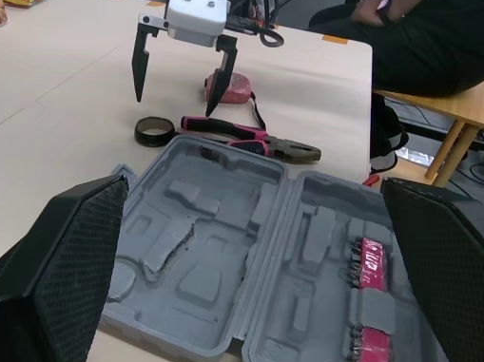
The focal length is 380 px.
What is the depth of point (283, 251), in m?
0.286
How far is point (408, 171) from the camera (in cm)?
144.1
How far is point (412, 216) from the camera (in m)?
0.088
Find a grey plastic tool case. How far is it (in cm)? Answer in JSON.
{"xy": [235, 249], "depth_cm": 29.2}
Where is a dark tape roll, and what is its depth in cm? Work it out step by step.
Position in the image: (162, 127)
Opposite edges: (134, 132), (175, 132)
Size in pixels = 175 - 134 = 41 px
Actual size ~ 4.3 cm
Depth = focal length * actual size / size in pixels = 380 * 4.3 / 41 = 39.9 cm
